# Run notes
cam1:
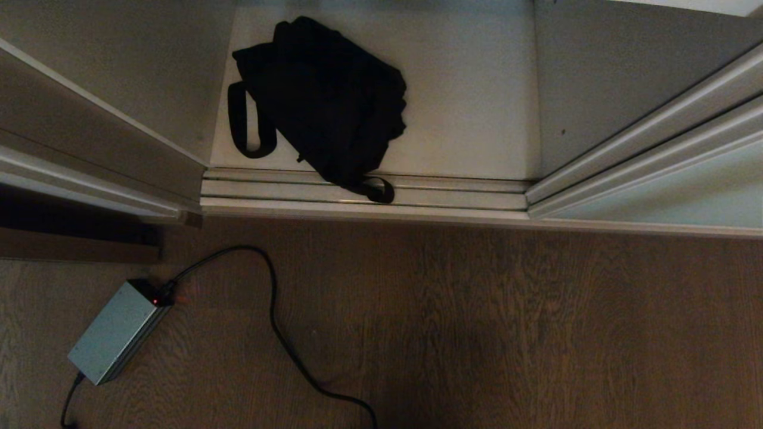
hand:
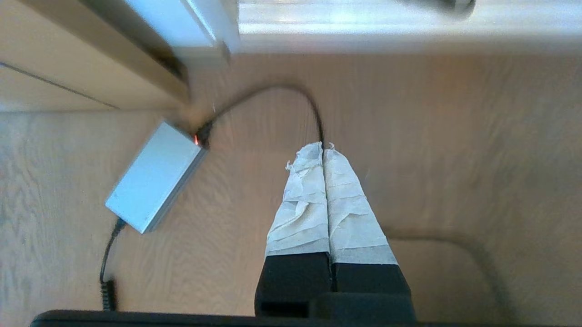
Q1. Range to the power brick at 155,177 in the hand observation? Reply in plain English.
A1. 592 millimetres.

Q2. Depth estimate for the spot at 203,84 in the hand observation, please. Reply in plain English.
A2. Its depth is about 656 millimetres.

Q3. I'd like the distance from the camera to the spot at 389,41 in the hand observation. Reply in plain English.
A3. Approximately 612 millimetres.

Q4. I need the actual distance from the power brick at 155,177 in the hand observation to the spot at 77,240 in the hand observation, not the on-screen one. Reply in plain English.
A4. The distance is about 268 millimetres.

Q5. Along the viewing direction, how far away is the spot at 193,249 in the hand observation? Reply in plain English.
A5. Looks like 642 millimetres.

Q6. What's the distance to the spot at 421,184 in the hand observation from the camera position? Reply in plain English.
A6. Approximately 623 millimetres.

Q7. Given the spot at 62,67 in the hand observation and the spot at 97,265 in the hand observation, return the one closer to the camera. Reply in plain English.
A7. Pretty sure it's the spot at 62,67 in the hand observation.

